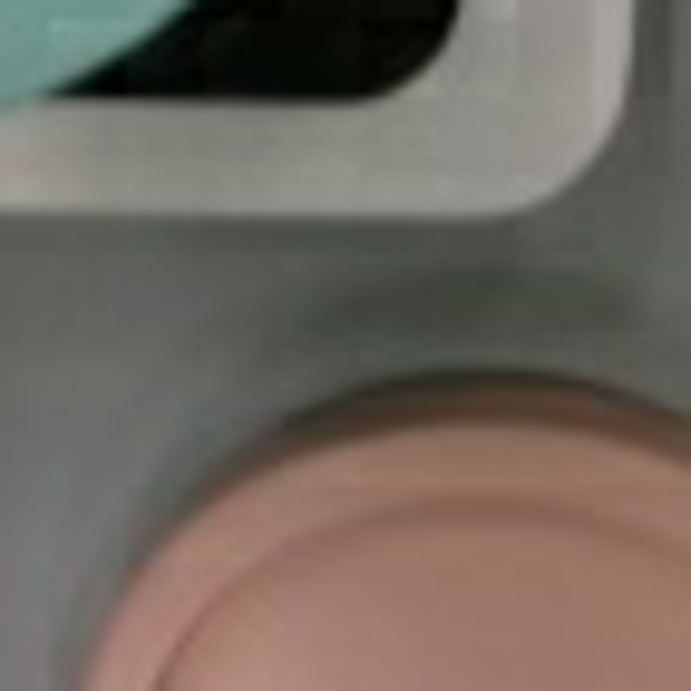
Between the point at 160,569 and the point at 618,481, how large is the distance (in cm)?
6.9

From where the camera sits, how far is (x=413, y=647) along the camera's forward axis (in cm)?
23.7

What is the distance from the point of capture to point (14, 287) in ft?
0.741

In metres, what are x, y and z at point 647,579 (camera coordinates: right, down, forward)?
(0.047, 0.036, 0.225)

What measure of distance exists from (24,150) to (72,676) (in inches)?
3.98

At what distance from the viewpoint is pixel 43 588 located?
0.243m

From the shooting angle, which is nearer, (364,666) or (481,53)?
(481,53)

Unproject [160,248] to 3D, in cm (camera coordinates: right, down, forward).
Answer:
(-2.7, -1.4, 22.1)

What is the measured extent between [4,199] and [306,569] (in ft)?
0.261

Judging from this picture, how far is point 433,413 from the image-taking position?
0.685 ft

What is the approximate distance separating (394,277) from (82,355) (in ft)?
0.162

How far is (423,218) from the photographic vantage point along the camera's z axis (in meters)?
0.215

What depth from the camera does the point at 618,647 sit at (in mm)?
229

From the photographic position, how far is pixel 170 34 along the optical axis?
0.183 metres

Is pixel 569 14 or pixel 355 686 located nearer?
pixel 569 14

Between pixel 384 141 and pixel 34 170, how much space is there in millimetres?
43

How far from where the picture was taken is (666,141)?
20.7cm

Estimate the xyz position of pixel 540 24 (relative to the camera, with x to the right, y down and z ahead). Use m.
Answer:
(0.023, -0.038, 0.175)

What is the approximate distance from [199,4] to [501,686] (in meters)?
0.118

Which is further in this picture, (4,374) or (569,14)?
(4,374)

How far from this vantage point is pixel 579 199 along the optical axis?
21.1 centimetres
